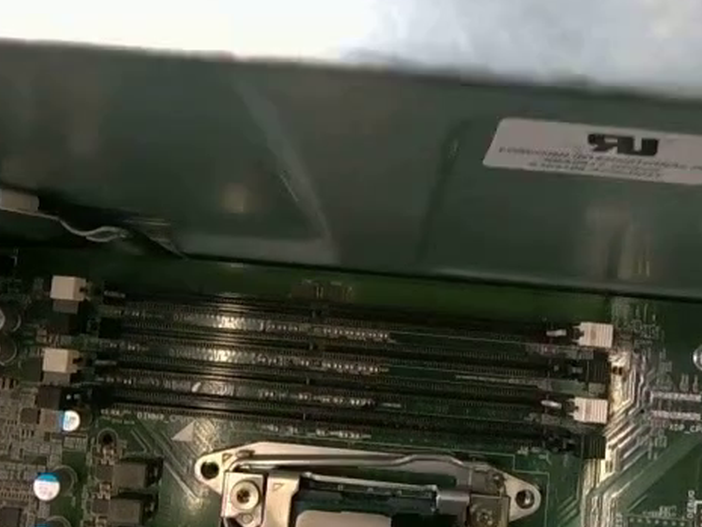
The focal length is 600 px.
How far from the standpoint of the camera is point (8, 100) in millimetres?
85

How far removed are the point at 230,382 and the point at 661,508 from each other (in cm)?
13.4

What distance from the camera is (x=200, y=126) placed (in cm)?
8.3

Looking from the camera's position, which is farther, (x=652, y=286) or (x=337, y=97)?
(x=652, y=286)

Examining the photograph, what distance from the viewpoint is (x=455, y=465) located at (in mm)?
170

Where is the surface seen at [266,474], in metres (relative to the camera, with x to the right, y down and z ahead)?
(-0.025, 0.062, 0.173)

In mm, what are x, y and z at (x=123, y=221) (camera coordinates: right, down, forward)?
(-59, -11, 161)

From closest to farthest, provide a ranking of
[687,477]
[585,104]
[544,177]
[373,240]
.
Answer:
[585,104] < [544,177] < [373,240] < [687,477]

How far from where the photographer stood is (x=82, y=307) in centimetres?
17.2

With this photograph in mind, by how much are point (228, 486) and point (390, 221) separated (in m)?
0.100

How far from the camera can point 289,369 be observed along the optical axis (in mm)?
178

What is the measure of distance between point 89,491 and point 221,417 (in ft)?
0.148

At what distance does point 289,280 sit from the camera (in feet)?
0.600

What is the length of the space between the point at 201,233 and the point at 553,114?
11.6 cm

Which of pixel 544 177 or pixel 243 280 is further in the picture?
pixel 243 280

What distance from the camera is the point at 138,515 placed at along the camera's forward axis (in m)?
0.169

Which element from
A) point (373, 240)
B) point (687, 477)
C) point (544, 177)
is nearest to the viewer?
point (544, 177)

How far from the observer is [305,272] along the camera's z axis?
183 mm

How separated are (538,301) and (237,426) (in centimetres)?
9.8

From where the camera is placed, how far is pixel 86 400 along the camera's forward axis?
0.169m

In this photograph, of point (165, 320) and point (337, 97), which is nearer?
point (337, 97)

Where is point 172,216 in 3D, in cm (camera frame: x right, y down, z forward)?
(-4.2, -1.1, 14.6)

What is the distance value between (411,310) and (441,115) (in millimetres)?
115
